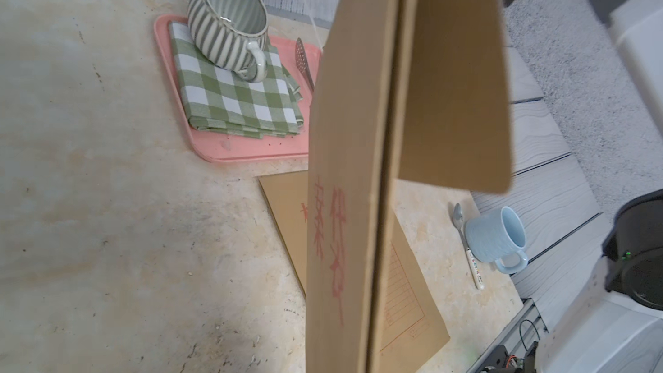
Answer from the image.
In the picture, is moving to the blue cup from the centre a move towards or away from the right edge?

towards

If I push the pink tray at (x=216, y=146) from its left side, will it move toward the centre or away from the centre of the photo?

toward the centre

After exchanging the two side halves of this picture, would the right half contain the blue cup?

no

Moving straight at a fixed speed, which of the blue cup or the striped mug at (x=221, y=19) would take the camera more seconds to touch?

the blue cup

